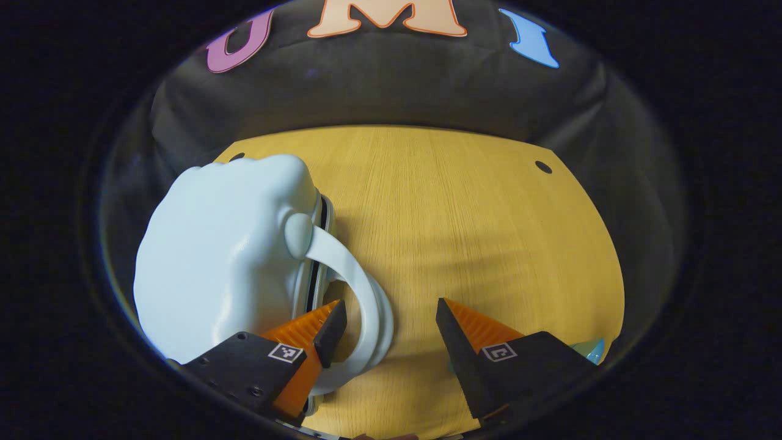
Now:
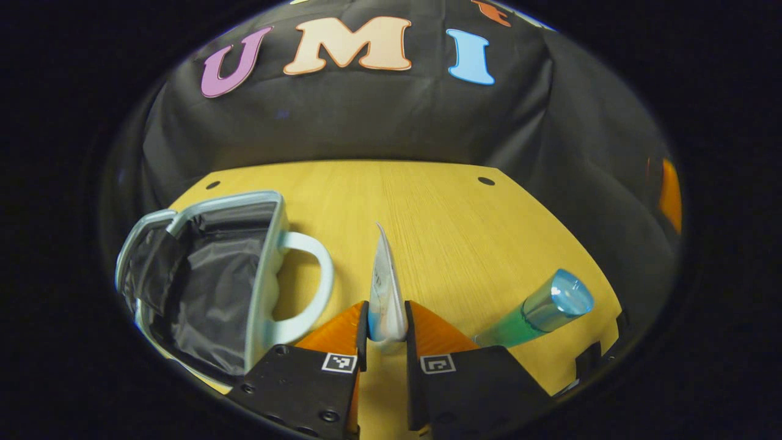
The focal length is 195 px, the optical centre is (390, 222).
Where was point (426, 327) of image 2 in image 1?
on the gripper
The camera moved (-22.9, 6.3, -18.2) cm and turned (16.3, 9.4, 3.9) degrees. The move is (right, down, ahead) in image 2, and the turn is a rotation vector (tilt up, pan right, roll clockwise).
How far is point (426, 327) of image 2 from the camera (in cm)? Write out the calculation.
Same point in image 1: it moves with the camera, so can't triangulate
Depth ≈ 9.7 cm
